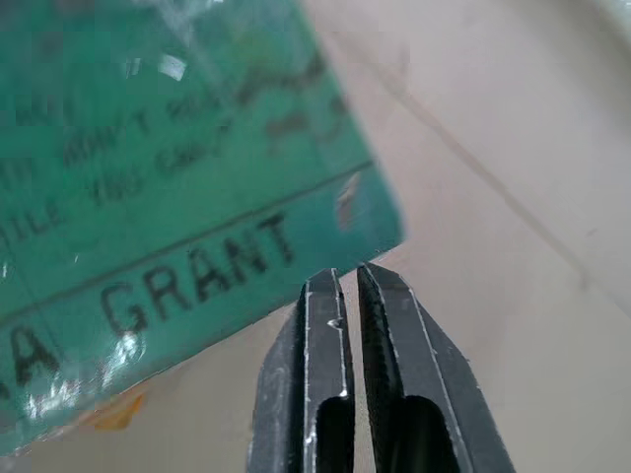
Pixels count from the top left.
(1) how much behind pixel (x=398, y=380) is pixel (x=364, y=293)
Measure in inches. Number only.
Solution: 0.9
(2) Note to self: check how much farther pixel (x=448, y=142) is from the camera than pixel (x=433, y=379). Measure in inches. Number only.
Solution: 5.2
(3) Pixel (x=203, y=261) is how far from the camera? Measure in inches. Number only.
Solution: 4.2
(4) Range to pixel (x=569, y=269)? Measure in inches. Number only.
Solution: 8.7
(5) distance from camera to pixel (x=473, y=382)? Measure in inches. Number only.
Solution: 2.5
